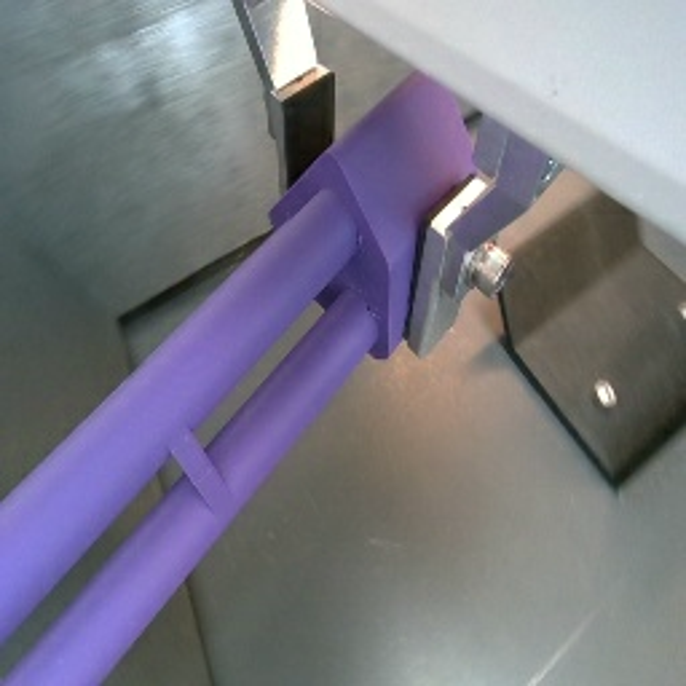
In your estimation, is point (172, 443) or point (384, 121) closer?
point (172, 443)

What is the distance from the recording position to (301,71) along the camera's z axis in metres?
0.14

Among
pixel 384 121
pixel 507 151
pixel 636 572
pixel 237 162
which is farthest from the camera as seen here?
pixel 237 162

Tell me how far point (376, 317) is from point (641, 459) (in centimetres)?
18.4

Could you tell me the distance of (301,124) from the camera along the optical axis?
145 millimetres

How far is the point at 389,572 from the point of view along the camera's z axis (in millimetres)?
206

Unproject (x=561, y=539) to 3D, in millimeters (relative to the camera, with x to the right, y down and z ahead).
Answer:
(114, 73, 209)

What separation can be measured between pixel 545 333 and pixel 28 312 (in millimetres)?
296

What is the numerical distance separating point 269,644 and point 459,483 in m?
0.11

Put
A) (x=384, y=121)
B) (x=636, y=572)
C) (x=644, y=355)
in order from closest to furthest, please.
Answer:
(x=384, y=121)
(x=636, y=572)
(x=644, y=355)

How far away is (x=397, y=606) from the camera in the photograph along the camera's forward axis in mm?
199

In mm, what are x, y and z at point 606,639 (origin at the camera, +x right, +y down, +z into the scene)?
(124, 101, 190)

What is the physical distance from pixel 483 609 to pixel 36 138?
0.32 m

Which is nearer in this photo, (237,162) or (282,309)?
(282,309)

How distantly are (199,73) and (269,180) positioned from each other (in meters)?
0.07

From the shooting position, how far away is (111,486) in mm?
90

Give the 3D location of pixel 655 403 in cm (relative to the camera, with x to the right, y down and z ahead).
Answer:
(17.8, 2.4, 23.0)

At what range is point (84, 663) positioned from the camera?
0.10 m

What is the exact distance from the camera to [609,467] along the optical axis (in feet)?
0.71

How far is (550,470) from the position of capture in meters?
0.23

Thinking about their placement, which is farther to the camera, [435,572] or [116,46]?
[116,46]

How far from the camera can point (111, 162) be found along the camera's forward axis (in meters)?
0.26

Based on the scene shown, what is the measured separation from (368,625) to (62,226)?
248mm
